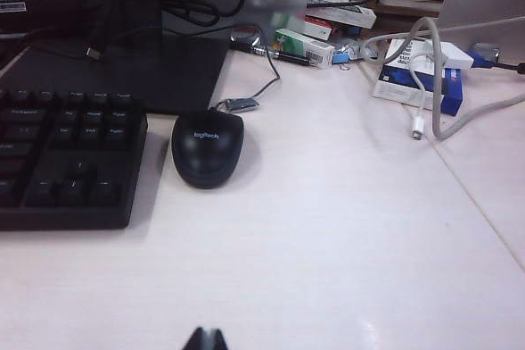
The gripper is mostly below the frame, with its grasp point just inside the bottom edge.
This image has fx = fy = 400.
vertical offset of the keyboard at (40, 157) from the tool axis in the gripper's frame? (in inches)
down 2.2
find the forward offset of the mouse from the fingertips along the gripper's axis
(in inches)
9.1
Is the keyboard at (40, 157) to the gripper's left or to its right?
left
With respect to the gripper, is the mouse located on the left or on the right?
left
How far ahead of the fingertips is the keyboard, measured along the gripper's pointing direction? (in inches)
7.9
